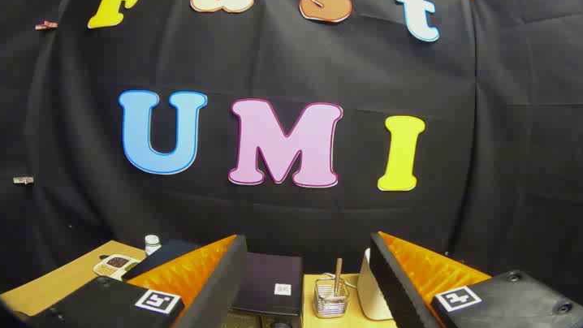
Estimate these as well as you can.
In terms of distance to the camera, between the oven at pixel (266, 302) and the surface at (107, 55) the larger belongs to the surface at (107, 55).
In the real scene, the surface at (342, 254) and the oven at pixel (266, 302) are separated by 57.9 centimetres, point to point.
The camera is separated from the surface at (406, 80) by 86.6 centimetres.
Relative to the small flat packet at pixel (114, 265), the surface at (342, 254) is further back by 24.0 centimetres.
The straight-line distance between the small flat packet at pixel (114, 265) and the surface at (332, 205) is 79.8 centimetres.
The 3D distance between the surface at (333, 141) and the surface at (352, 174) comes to 14.7 centimetres.
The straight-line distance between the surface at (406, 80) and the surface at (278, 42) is 49.2 centimetres.
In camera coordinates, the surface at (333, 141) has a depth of 87.0 centimetres.
